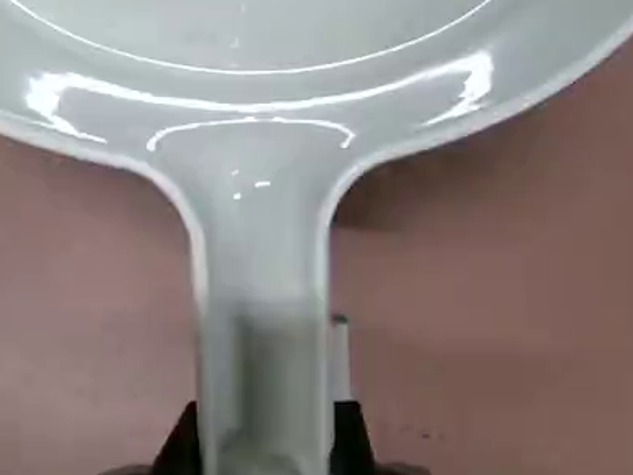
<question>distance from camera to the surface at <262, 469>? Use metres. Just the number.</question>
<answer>0.133</answer>
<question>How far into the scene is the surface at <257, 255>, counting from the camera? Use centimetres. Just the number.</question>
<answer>13.6</answer>
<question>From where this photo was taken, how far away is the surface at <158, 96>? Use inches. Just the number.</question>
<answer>6.4</answer>
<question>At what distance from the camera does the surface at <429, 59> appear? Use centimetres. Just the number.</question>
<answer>16.6</answer>
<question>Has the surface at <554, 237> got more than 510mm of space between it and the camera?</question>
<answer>no</answer>
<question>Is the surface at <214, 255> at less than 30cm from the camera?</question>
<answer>yes</answer>
